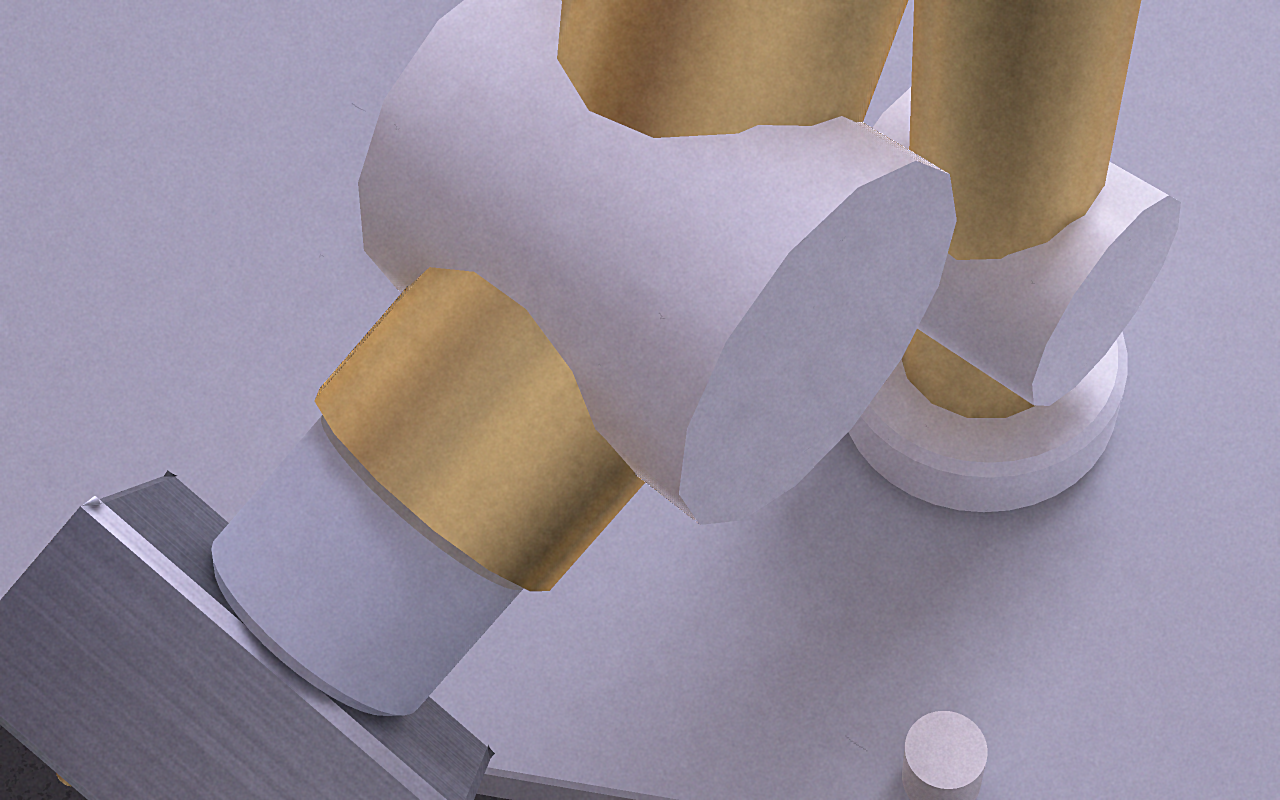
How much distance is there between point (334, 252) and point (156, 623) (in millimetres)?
427

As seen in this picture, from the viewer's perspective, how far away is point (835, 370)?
12.94 inches

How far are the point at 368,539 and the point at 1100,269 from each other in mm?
294

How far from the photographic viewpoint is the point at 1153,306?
0.672 meters

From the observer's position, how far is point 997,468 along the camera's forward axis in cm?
60.2

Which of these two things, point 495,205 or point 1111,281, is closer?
point 495,205

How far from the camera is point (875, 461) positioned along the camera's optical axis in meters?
0.634

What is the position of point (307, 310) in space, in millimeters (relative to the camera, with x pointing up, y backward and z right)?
(39, -714, -145)

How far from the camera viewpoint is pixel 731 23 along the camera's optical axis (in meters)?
0.289

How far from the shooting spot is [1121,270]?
1.772 feet

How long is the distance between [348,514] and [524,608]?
0.317 metres

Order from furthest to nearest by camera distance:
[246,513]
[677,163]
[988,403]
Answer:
1. [988,403]
2. [246,513]
3. [677,163]

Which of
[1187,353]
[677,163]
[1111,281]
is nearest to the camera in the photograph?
[677,163]

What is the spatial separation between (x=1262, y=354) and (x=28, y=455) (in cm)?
50.8

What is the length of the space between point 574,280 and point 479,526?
5.1 cm

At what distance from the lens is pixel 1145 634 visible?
1.958 feet

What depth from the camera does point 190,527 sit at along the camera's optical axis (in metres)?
0.346

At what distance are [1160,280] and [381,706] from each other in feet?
1.490

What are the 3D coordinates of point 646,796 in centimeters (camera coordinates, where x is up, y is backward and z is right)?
(-14.1, -58.4, 0.2)

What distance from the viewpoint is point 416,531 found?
1.034ft

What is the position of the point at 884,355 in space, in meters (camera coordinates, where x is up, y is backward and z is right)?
(0.009, -0.345, 0.051)

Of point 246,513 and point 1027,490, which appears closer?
point 246,513
